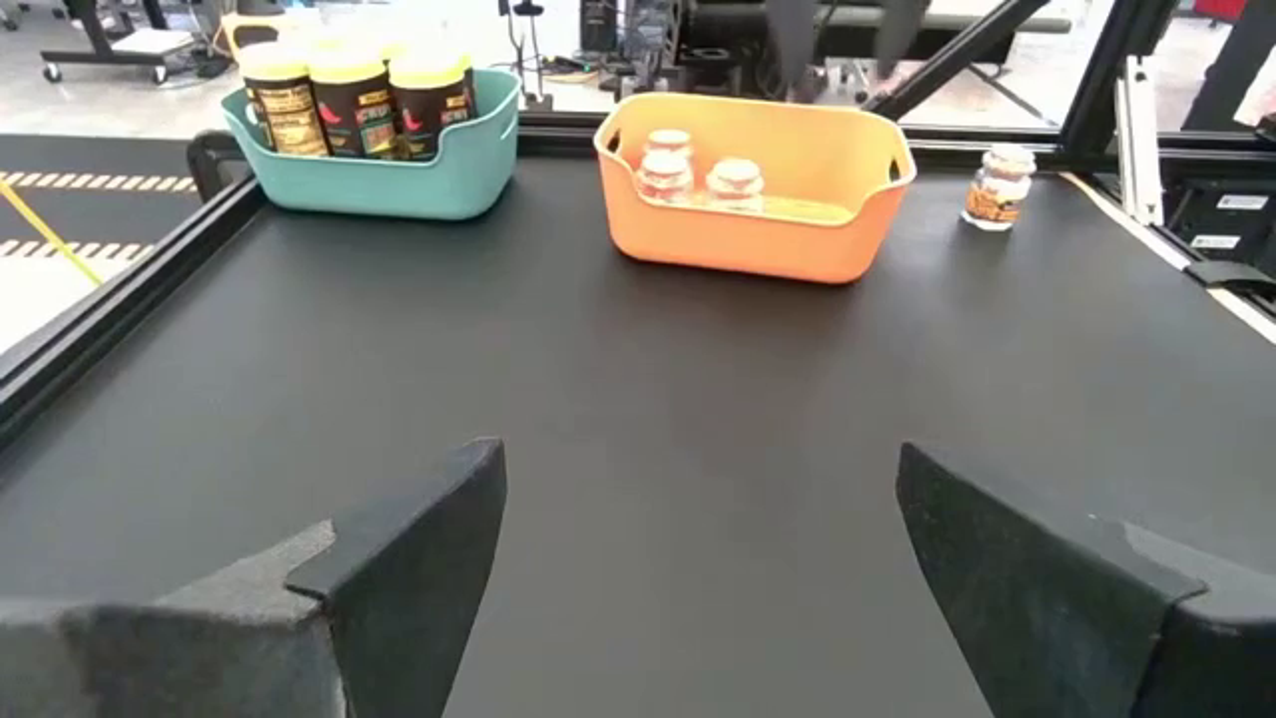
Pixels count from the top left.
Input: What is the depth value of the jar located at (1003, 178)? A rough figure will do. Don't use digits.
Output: four hundred ninety-seven millimetres
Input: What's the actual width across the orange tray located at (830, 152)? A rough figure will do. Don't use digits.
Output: one hundred eighty-seven millimetres
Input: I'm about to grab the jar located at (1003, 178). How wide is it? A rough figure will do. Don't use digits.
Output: thirty-nine millimetres
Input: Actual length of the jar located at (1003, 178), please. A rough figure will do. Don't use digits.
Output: sixty-seven millimetres
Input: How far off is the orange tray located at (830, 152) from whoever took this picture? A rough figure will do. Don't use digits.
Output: five hundred eight millimetres
